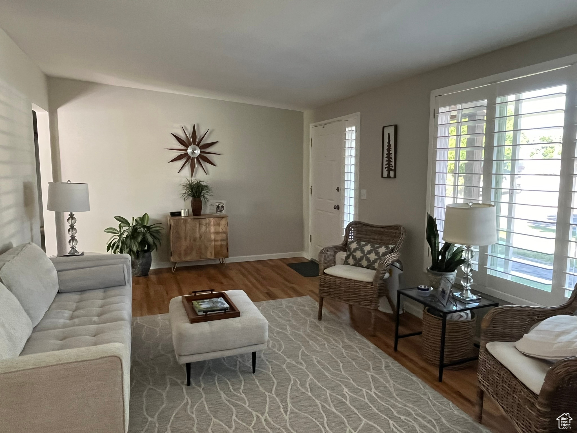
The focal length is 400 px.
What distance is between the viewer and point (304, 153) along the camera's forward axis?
20.4 ft

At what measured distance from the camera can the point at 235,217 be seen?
5.94 meters

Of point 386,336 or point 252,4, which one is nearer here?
point 252,4

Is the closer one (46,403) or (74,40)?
(46,403)

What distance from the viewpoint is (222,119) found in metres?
5.74

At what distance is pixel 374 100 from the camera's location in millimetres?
4316

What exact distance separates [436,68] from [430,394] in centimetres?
261

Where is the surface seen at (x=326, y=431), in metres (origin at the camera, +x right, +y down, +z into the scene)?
(0.21, 1.17, 2.16)

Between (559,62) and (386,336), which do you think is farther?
(386,336)

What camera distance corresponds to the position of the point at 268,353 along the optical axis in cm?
305

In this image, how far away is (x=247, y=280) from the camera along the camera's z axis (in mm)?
5078

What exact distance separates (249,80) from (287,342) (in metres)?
2.87

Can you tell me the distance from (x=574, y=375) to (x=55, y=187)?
13.7ft

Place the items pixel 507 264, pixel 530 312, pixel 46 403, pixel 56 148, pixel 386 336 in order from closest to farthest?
pixel 46 403 → pixel 530 312 → pixel 507 264 → pixel 386 336 → pixel 56 148

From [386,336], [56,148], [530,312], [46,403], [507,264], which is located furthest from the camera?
[56,148]

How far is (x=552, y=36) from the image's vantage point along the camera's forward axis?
8.23ft

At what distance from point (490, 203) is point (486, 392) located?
139 cm

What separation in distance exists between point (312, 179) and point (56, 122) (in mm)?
3455

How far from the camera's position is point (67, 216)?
16.8 feet

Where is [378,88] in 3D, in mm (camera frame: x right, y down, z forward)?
(961, -1366, 4230)

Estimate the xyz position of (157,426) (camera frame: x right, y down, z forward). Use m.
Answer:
(-0.73, 1.16, 2.20)

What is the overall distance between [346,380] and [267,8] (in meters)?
2.48

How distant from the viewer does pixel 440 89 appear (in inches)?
134
